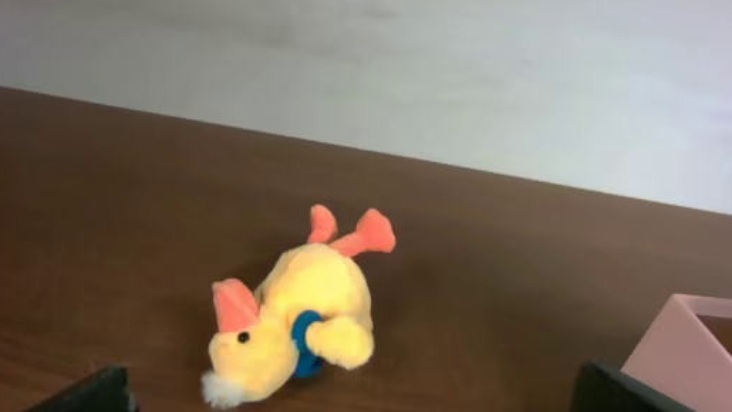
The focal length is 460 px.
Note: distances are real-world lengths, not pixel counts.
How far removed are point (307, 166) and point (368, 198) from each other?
0.092m

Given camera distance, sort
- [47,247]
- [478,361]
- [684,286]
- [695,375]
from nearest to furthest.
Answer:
[695,375] → [478,361] → [47,247] → [684,286]

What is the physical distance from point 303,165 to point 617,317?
1.179 ft

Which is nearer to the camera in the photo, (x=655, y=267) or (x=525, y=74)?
(x=655, y=267)

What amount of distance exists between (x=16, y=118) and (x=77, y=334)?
0.388 meters

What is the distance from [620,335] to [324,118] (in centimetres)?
41.3

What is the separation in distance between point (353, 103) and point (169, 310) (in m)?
0.363

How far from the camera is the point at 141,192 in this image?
0.443m

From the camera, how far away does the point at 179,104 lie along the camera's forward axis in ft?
1.999

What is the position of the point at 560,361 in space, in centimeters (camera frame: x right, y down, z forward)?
(14.3, 11.4, 33.4)

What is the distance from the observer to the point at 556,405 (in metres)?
0.297

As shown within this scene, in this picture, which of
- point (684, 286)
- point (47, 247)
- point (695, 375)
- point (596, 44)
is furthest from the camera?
point (596, 44)

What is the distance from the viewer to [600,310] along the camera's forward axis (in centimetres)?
39.6

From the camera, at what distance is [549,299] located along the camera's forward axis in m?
0.398

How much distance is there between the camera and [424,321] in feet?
1.141

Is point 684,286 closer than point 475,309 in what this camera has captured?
No

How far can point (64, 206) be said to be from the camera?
40.2 cm

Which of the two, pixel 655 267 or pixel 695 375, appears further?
pixel 655 267

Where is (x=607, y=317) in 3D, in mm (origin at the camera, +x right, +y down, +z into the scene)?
(204, 94, 387)

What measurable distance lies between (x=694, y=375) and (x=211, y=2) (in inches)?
22.56

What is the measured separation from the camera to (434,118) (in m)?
0.595

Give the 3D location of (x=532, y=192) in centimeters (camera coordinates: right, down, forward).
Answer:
(21.1, -1.7, 58.9)

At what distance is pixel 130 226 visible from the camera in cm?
39.2
